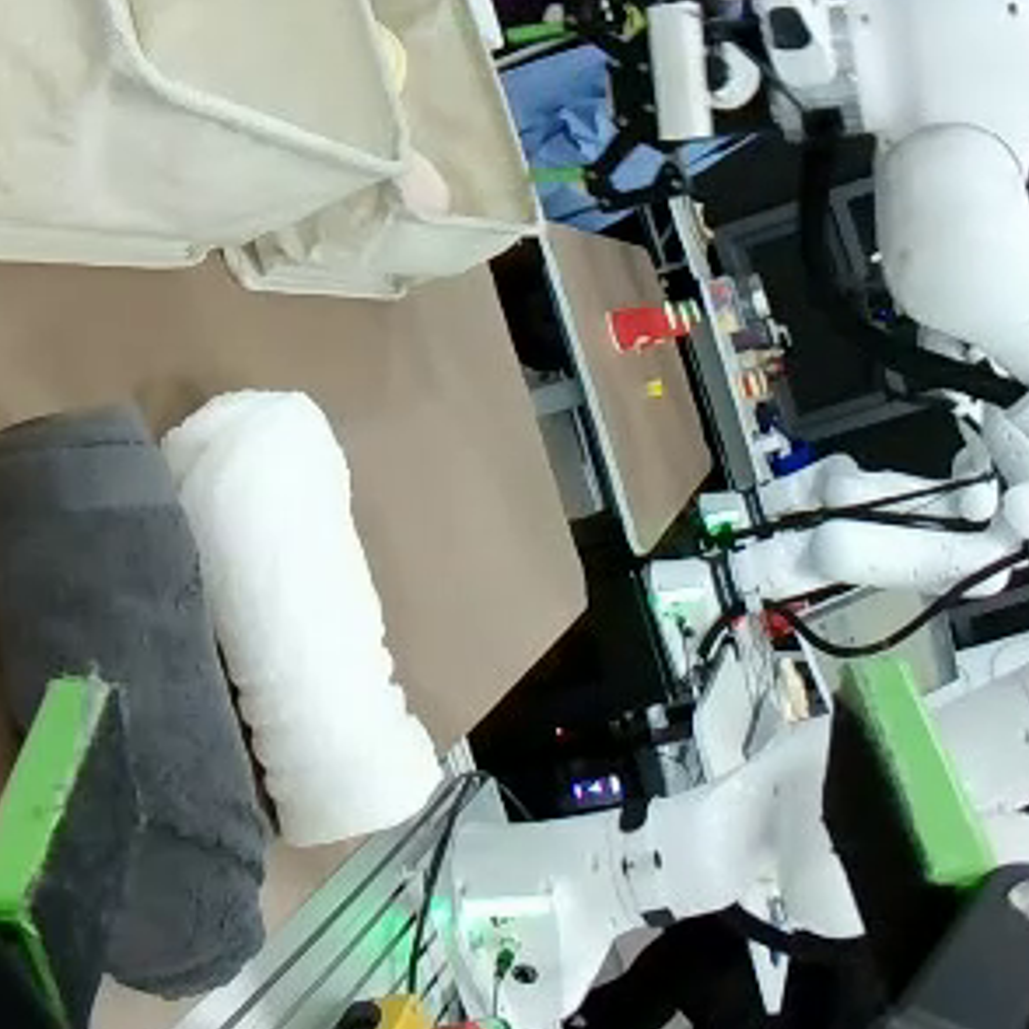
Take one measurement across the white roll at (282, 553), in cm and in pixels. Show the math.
Physical span ≈ 20.7 cm
Opposite edges: (233, 393), (368, 831)
Apparent span = √((368 - 233)² + (831 - 393)²) = 458 px
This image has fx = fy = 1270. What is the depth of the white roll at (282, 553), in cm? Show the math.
Distance = focal length · physical span / apparent span = 1270 · 20.7 / 458 = 57.4 cm
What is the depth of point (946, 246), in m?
0.694
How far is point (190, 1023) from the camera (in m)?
0.673
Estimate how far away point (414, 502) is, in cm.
86.8
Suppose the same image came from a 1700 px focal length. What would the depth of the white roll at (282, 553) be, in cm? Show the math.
Distance = focal length · physical span / apparent span = 1700 · 20.7 / 458 = 76.8 cm
